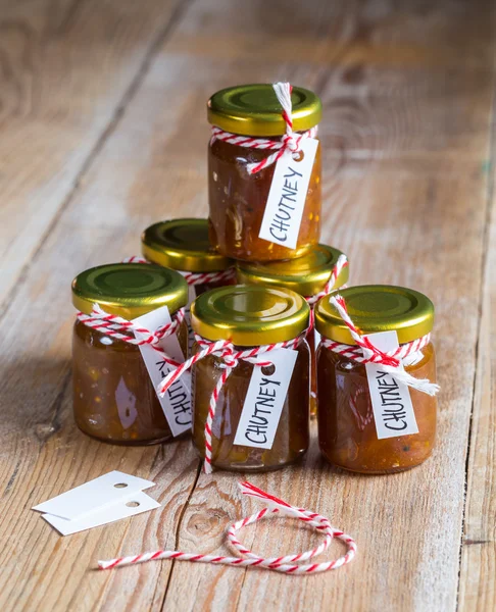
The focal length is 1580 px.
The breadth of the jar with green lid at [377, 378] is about two inches.
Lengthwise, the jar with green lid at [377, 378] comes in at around three inches.
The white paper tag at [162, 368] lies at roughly twenty-nine inches from the camera.
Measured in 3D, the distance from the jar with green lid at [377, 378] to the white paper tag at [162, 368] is four inches.
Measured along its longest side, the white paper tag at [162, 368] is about two inches.
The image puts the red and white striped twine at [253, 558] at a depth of twenty-six inches.
